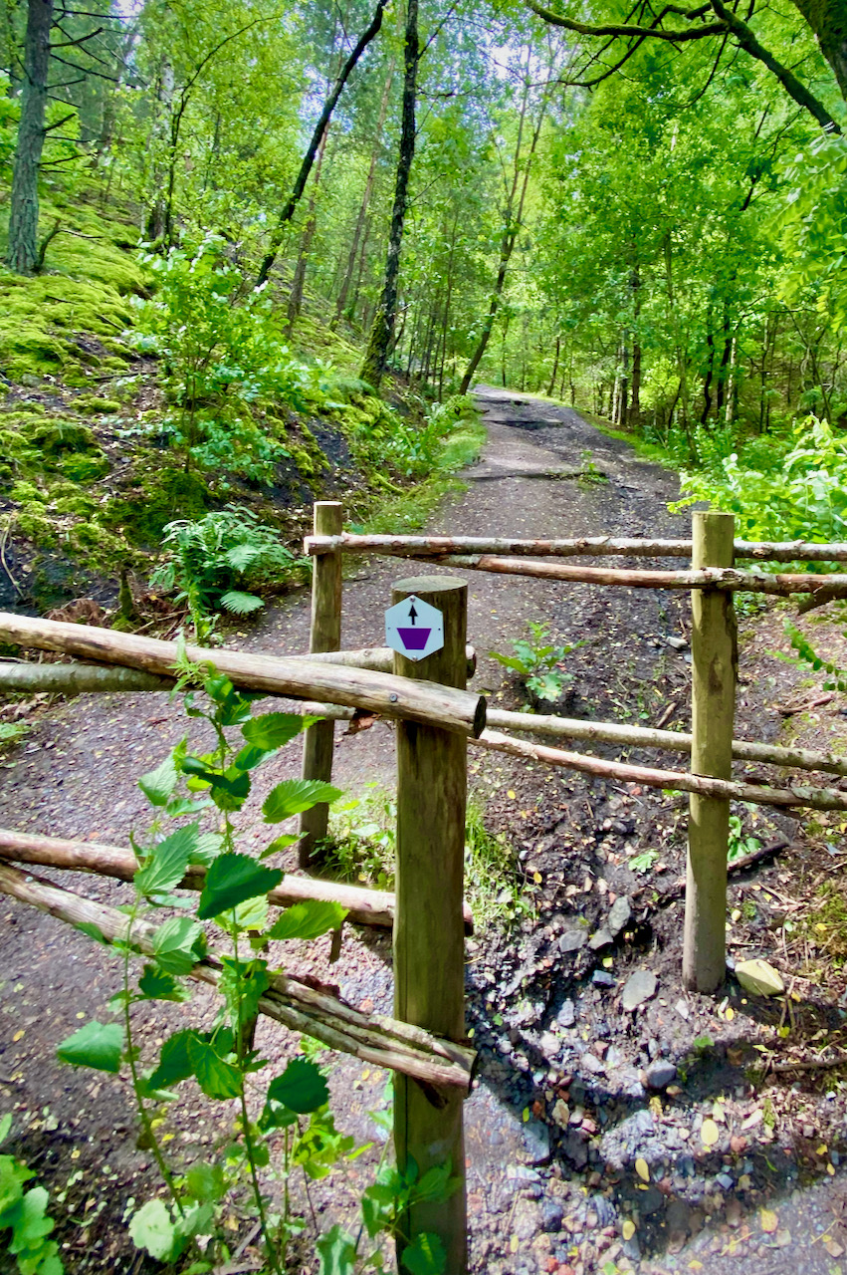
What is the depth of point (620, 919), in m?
2.896
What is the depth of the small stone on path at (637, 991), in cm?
266.6
